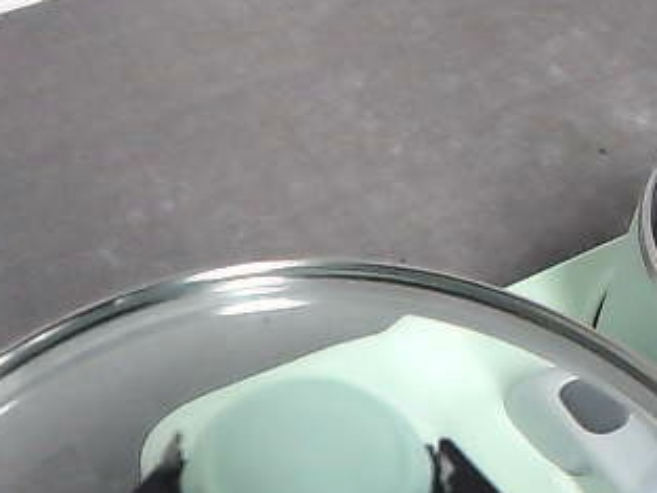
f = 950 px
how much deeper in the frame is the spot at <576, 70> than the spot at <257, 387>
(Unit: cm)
approximately 49.1 cm
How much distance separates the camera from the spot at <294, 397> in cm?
approximately 11.6 cm
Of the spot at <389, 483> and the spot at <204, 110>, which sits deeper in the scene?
the spot at <204, 110>
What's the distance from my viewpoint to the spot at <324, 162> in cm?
approximately 55.5 cm
